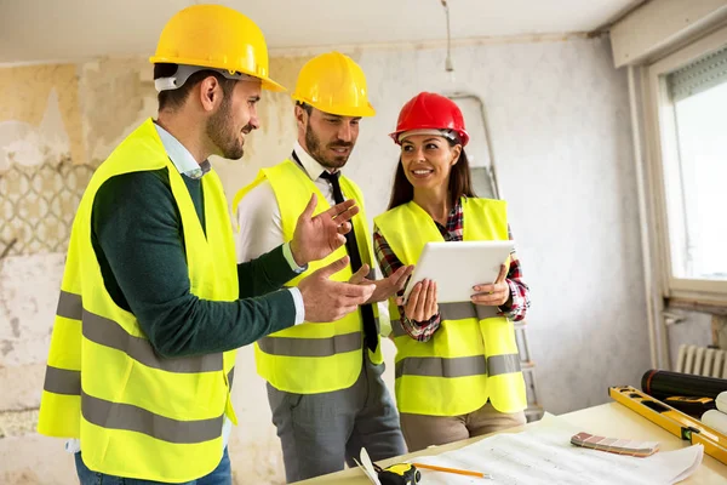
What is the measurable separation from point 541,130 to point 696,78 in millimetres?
980

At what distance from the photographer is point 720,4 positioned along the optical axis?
3.08 m

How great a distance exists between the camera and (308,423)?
1826mm

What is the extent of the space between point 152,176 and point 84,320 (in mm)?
341

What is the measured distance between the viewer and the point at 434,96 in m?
2.05

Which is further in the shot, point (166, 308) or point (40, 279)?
point (40, 279)

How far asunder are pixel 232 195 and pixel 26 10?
5.09ft

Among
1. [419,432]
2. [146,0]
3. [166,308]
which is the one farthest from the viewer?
[146,0]

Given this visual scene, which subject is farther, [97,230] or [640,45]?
[640,45]

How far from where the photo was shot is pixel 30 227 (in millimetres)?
3891

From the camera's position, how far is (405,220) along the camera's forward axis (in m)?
2.00

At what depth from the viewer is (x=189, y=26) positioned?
1407mm

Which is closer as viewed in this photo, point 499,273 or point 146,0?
point 499,273

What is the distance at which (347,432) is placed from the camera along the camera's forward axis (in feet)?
6.23

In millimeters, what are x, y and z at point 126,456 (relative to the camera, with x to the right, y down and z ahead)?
(-488, 440, 1204)

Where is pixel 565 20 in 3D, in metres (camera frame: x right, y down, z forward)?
(1.32, -1.46, 3.83)

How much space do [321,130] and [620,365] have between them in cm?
312

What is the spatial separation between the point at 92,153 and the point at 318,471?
2978mm

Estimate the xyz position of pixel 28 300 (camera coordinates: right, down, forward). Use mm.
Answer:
(-2222, 382, 3879)

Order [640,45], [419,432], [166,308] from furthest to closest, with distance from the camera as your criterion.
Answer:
[640,45] > [419,432] > [166,308]

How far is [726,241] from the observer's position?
361cm

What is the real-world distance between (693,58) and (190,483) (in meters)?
3.71

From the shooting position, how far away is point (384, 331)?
215 centimetres
